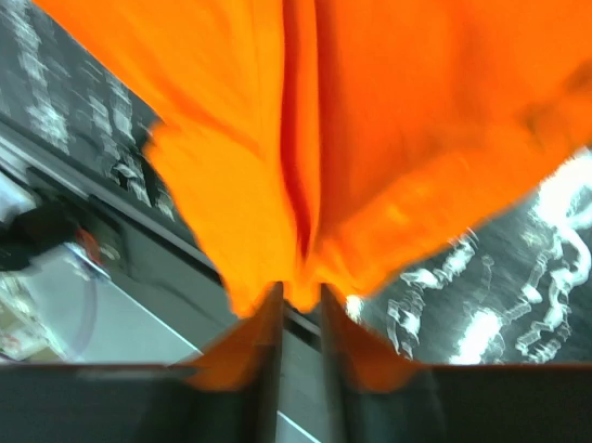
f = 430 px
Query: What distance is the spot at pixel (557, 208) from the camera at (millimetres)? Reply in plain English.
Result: 190 millimetres, roughly.
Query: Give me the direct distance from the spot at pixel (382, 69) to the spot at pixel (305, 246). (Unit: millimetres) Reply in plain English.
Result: It's about 125 millimetres.
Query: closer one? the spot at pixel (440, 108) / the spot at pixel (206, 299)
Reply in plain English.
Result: It's the spot at pixel (440, 108).
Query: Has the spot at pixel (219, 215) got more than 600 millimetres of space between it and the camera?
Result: no
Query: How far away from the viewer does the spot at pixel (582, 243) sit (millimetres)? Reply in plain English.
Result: Looks like 190 millimetres.
